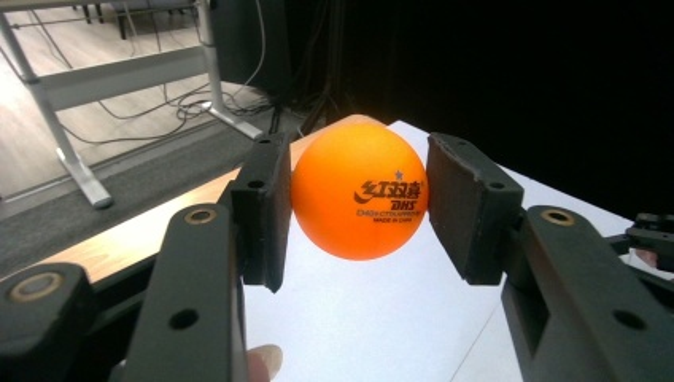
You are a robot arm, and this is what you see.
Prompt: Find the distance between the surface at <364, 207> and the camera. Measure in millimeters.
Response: About 97 millimeters.

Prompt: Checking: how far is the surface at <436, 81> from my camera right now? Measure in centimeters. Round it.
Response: About 135 centimeters.

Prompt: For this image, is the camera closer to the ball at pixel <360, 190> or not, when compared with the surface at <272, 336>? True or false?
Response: True.

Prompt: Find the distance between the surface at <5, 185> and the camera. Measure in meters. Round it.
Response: About 1.46 meters.

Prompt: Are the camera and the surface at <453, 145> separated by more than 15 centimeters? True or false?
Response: False.

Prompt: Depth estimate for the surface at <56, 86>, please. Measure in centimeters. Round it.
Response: About 138 centimeters.

